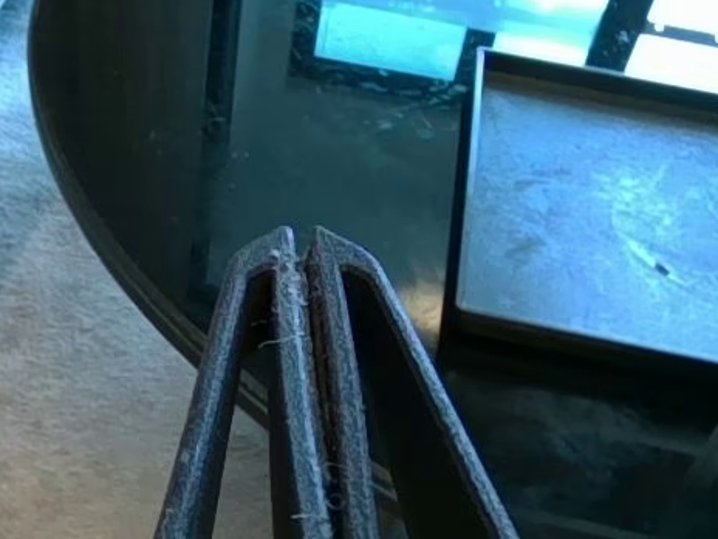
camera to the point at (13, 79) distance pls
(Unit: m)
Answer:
1.323m from the camera.
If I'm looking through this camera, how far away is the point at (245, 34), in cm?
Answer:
68.0cm or so.
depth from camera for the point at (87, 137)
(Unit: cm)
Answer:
Its depth is about 57.7cm.
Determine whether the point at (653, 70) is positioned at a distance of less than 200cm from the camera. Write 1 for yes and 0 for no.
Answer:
1
